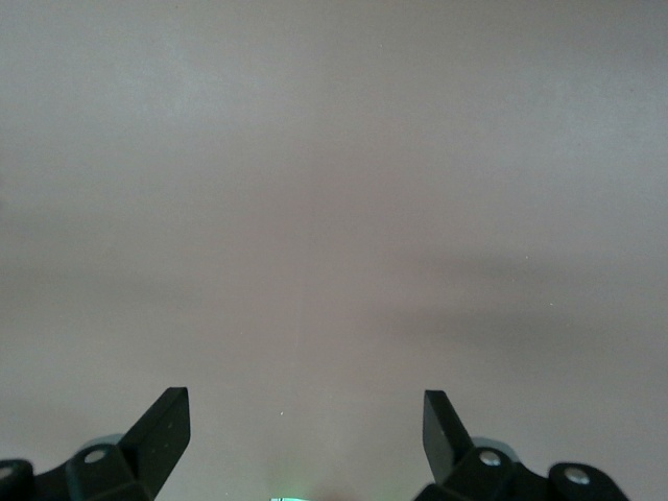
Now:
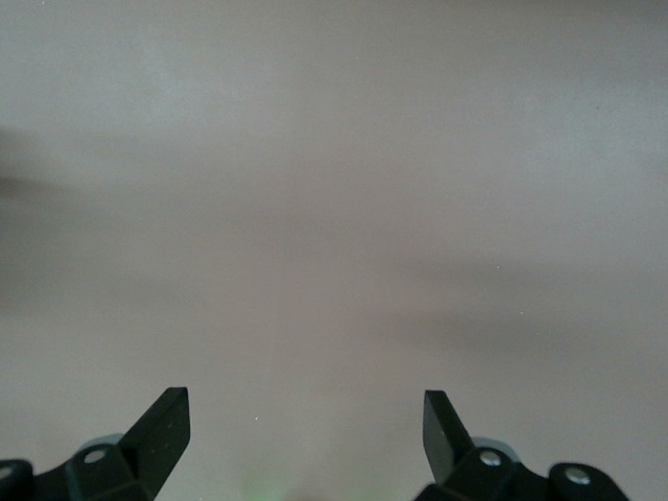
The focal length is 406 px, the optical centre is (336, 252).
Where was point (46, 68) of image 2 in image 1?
[69, 64]
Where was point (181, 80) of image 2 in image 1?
[202, 73]
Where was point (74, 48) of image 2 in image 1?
[96, 43]
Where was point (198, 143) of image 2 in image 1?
[221, 136]
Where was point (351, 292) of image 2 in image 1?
[376, 285]
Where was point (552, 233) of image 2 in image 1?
[583, 221]
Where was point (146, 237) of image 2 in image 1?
[170, 232]
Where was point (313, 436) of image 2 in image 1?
[339, 431]
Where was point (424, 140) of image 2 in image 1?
[450, 128]
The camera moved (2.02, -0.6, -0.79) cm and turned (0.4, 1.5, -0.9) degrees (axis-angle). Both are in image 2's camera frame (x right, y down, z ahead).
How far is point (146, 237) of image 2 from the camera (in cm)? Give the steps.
Same point in image 1: (170, 232)
Lens distortion: small
With the camera's turn undone = (170, 232) rotated by (-0.4, -1.5, 0.9) degrees = (158, 232)
Disparity in x = 158 − 146 = 12 px
Pixels from centre = 158 − 336 = -178 px
Depth = (focal length × move right − pixels from centre × move ahead) ÷ disparity = (406 × 2.02 − (-178) × (-0.79)) ÷ 12 = (820.12 − 140.62) ÷ 12 = 679.5 ÷ 12 = 56.6 cm
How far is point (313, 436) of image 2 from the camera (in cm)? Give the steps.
Same point in image 1: (339, 431)
Lens distortion: small
With the camera's turn undone = (339, 431) rotated by (-0.4, -1.5, 0.9) degrees = (326, 434)
Disparity in x = 326 − 313 = 13 px
Pixels from centre = 326 − 336 = -10 px
Depth = (focal length × move right − pixels from centre × move ahead) ÷ disparity = (406 × 2.02 − (-10) × (-0.79)) ÷ 13 = (820.12 − 7.9) ÷ 13 = 812.22 ÷ 13 = 62.5 cm
